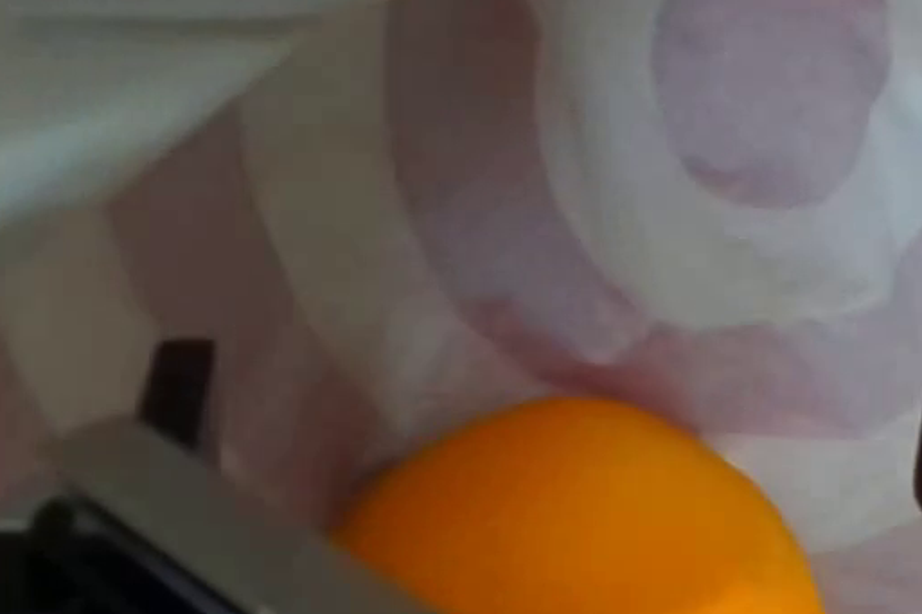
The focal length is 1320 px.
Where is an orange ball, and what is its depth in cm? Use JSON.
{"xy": [592, 539], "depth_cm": 18.9}
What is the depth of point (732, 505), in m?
0.20
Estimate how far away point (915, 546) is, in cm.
22.2
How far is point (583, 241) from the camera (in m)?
0.21
